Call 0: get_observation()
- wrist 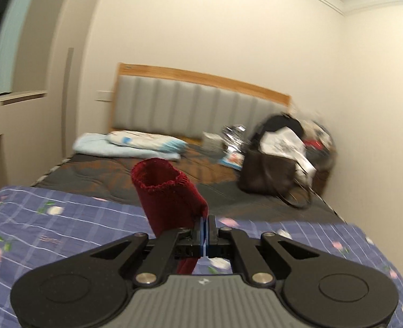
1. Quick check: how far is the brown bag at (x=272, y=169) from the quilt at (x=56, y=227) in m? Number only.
0.86
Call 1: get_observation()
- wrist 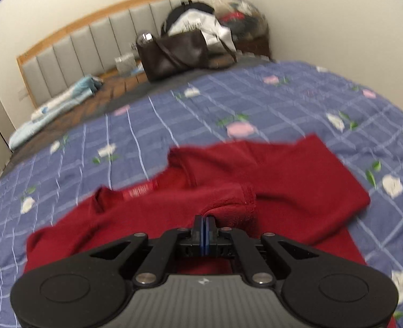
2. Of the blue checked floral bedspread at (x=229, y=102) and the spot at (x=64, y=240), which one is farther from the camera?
blue checked floral bedspread at (x=229, y=102)
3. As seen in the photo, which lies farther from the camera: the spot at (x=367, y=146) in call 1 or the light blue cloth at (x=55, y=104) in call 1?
light blue cloth at (x=55, y=104) in call 1
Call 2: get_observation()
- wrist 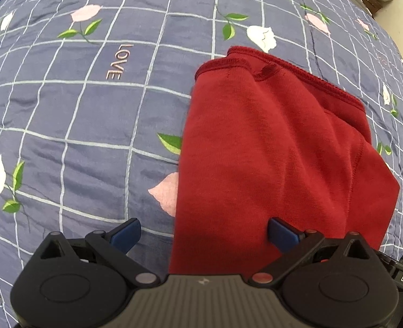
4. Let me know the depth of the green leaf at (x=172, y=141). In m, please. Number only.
0.17
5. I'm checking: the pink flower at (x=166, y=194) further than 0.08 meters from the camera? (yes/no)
Yes.
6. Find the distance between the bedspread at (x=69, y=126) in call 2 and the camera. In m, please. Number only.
0.16
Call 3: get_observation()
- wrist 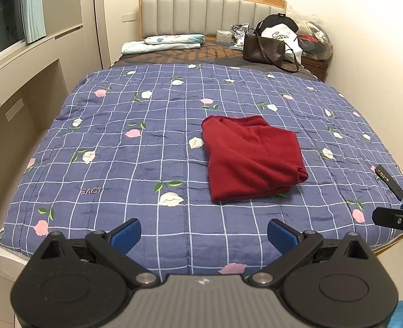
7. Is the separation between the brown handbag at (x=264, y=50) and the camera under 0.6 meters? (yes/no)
No.
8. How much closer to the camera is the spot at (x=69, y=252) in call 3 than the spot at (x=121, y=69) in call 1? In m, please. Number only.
1.08
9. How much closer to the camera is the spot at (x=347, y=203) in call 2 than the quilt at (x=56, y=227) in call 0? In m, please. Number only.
0.25
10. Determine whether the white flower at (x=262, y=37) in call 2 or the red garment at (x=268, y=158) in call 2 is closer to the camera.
red garment
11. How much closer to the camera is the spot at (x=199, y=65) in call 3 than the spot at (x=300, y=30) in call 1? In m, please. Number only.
0.19
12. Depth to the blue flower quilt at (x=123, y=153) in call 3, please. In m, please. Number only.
0.52
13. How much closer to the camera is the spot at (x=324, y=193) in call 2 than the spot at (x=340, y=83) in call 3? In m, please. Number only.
1.48
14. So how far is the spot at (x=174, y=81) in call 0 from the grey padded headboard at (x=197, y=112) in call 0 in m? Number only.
0.30
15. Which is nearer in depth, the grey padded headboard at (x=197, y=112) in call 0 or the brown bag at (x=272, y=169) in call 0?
brown bag
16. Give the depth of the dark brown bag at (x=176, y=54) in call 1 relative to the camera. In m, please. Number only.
0.72
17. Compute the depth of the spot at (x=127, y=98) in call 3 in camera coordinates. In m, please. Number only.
0.72
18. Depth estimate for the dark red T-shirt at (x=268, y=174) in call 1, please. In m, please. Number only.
0.21
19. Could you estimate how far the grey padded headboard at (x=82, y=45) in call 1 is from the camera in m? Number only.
1.04
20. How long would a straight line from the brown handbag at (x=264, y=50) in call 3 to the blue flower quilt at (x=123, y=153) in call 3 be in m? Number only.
1.17
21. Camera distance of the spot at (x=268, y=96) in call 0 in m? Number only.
1.50
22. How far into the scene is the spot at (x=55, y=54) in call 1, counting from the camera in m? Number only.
0.98
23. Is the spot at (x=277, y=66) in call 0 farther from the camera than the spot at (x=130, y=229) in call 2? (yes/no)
Yes.
